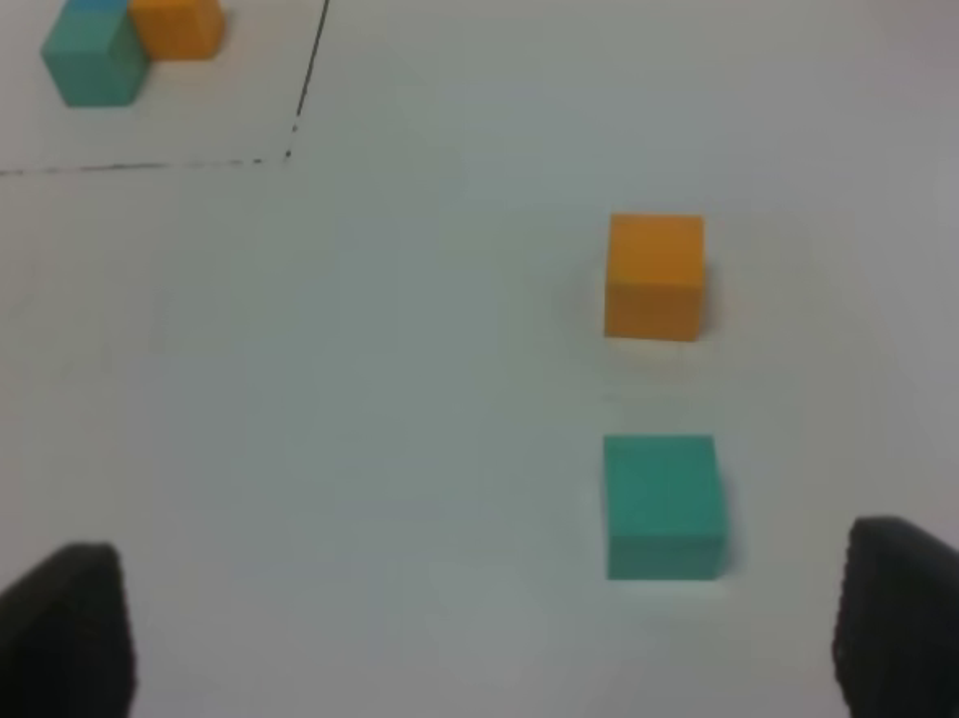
[request] lateral delta fingertips to the small matte orange cube at 654,275
(Unit: centimeters) No need to be exact. Format: JSON Use signs: + is left.
[reply] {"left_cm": -9}
[request] Please say if the small matte teal-green cube at 662,504 is on the left or right of the tool. Format: JSON
[reply] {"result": "right"}
[request] how far do I still have to push forward to be even with the small matte teal-green cube at 662,504
(Unit: centimeters) No need to be exact. Format: JSON
[reply] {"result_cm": 20}
[request] Measured only along the gripper's pointing direction, how far away from the fingertips is the small matte orange cube at 654,275? (Unit: centimeters) No need to be exact. Format: JSON
[reply] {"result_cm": 29}
